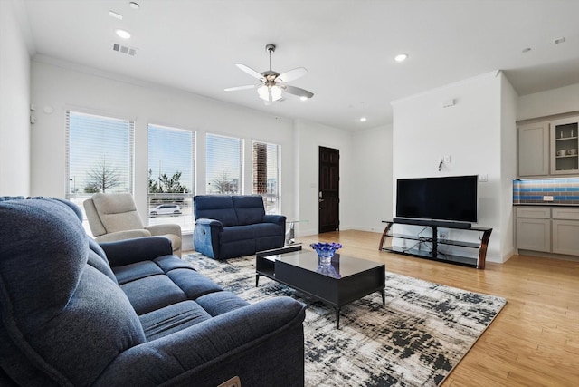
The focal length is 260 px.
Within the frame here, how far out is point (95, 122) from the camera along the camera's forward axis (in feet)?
13.3

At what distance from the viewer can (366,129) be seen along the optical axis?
754 centimetres

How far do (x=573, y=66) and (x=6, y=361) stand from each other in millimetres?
6071

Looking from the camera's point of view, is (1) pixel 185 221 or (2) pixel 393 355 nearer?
(2) pixel 393 355

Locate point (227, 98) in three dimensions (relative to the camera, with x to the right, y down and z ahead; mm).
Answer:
(-1222, -1874, 5152)

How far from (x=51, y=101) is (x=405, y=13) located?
15.4ft

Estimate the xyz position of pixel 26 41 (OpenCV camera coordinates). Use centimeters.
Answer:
(-315, -182, 313)

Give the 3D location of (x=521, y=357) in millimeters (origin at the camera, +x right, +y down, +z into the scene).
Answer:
(1567, 1106, 1764)

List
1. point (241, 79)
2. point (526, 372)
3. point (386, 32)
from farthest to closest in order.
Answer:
point (241, 79) > point (386, 32) > point (526, 372)

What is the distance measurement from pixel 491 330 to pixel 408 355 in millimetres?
904

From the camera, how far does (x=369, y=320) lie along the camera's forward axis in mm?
2211

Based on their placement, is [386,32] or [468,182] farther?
[468,182]

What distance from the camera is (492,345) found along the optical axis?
74.4 inches

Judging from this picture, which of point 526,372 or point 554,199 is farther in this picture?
point 554,199

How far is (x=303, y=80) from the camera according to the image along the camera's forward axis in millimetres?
4340

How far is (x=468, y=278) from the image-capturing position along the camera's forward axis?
132 inches

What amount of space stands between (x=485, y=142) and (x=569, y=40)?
1.46 meters

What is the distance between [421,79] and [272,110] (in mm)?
3022

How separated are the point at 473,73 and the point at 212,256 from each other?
4.97m

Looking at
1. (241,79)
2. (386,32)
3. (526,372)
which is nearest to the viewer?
(526,372)

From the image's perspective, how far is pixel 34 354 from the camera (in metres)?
0.60

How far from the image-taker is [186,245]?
4820 mm

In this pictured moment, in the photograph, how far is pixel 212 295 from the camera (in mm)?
1588
